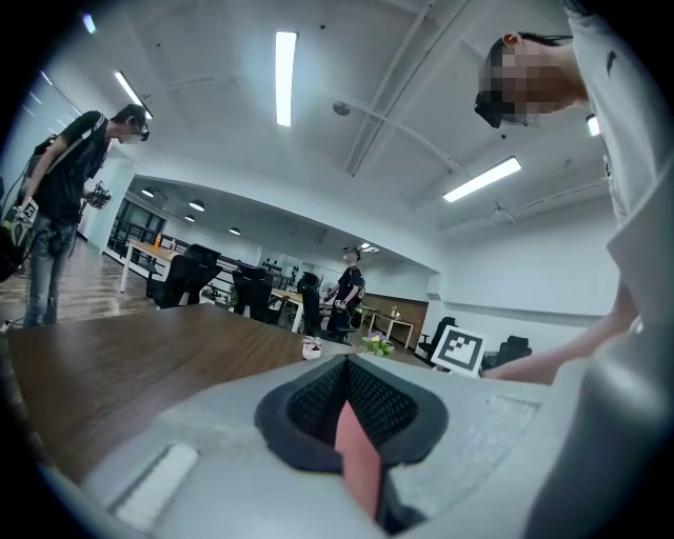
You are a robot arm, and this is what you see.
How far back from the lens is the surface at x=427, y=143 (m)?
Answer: Roughly 1.507 m.
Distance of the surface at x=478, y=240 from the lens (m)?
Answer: Estimated at 2.620 m.
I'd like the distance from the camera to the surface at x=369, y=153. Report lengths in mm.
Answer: Approximately 2276 mm.
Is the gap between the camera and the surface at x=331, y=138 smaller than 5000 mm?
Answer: Yes
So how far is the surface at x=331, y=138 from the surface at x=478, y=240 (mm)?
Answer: 3465 mm or so.
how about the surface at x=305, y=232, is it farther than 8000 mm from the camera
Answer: No
